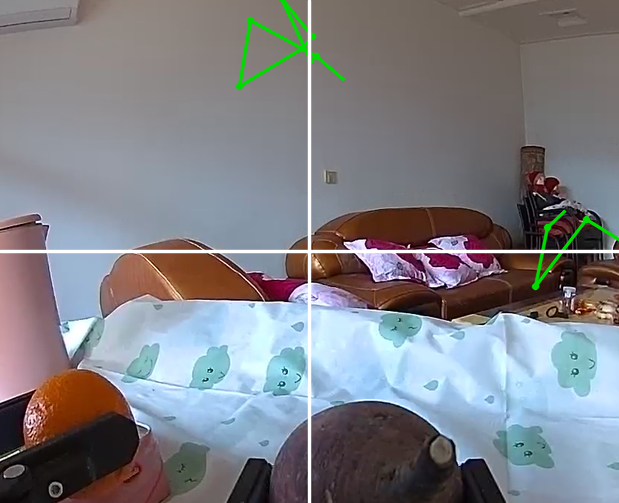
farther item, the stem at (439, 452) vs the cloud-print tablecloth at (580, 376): the cloud-print tablecloth
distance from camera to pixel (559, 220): 3.64 m
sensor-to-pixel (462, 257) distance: 2.94 m
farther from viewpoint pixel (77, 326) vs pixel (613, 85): pixel (613, 85)
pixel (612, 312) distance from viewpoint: 1.68 m
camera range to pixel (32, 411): 0.14 m
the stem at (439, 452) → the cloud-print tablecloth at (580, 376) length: 0.34 m
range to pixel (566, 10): 3.27 m
